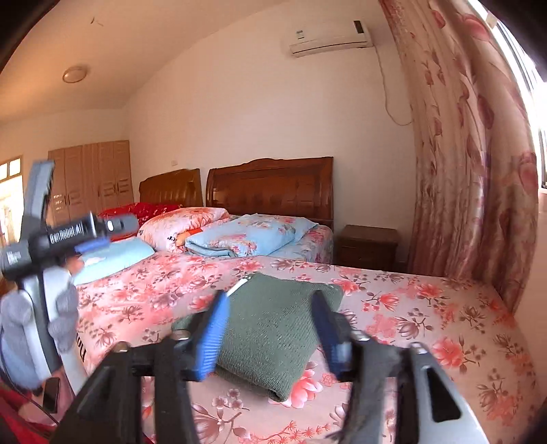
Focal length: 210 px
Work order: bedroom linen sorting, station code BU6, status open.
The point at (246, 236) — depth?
1.19 metres or so.
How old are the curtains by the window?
The photo doesn't show how old the curtains are, so I can't tell.
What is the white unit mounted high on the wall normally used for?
It looks like an air conditioner, which is normally used to cool a room.
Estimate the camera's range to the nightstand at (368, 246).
It's about 1.43 metres away.
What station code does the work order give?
Station code BU6
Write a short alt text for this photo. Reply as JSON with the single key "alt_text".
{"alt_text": "A gripper above a dark green cloth on a pink floral bedspread, with a robot arm at the left and wooden furniture behind"}
